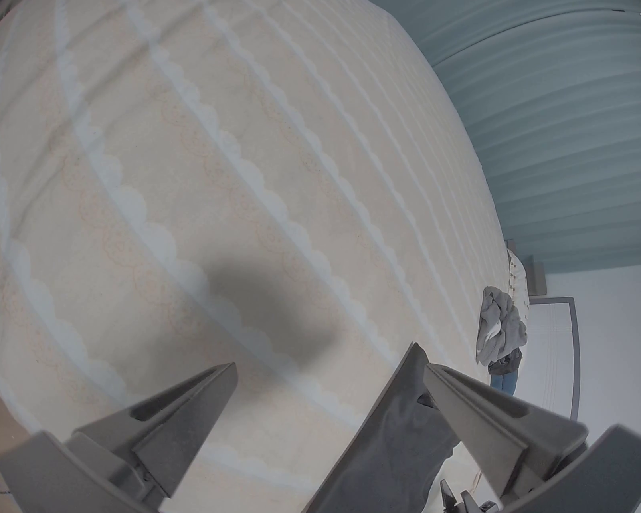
(1) Looking at this photo, is pixel <398, 277> farther from the camera than pixel <209, 375>?
a: No
b: Yes
Solution: b: Yes
(2) What is the depth value of pixel <197, 216>?
a: 0.07 m
b: 0.19 m
c: 0.12 m
d: 0.04 m
Solution: c: 0.12 m
(3) Give me the depth of pixel <297, 288>.
a: 0.15 m
b: 0.26 m
Solution: a: 0.15 m
(4) 0.1 m — is pixel <325, 259> closer than that to the camera?
a: Yes
b: No
Solution: b: No
(5) In this image, is pixel <498, 123> over 0.4 m away from the camera?
a: Yes
b: No
Solution: a: Yes
(6) i need the depth for pixel <371, 97>
a: 0.43 m
b: 0.26 m
c: 0.16 m
Solution: b: 0.26 m
